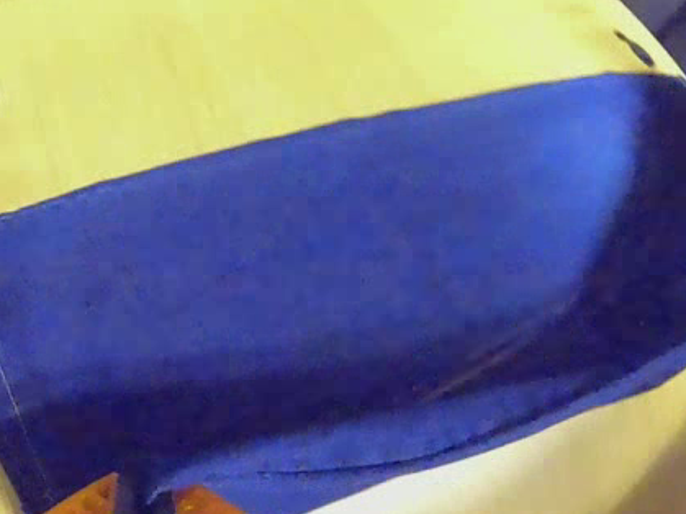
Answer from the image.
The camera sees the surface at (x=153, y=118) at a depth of 284 mm.
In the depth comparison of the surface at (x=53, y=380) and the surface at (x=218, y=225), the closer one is the surface at (x=53, y=380).
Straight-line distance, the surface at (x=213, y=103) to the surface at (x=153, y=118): 42 mm.
